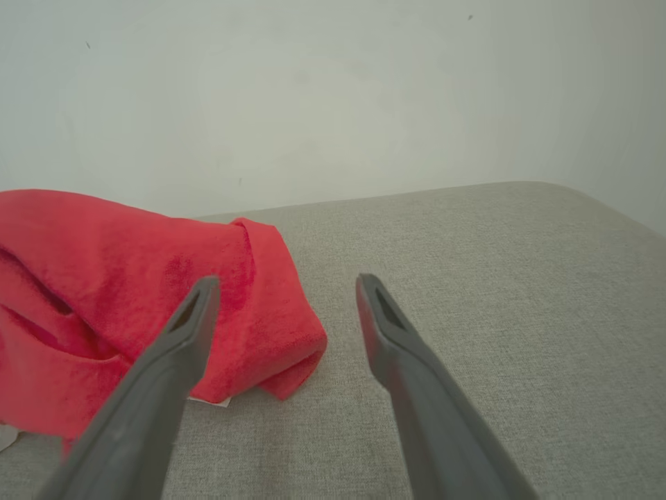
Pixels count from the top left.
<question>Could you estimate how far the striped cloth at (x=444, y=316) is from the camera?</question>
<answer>not in frame</answer>
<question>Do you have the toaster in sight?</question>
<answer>no</answer>
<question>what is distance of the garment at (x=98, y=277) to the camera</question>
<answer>approx. 15.9 centimetres</answer>
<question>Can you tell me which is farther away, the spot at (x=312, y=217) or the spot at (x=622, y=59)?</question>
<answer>the spot at (x=622, y=59)</answer>
